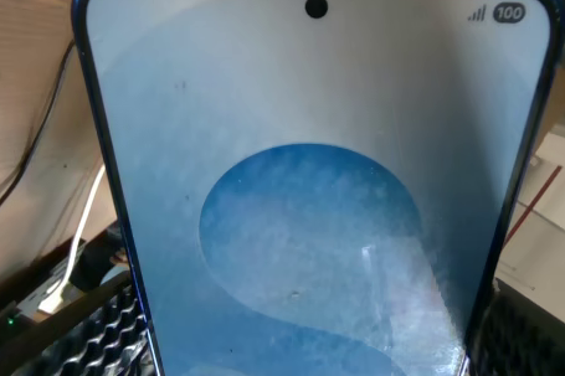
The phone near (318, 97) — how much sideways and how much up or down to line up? 0.002 metres to the right, then 0.051 metres up.
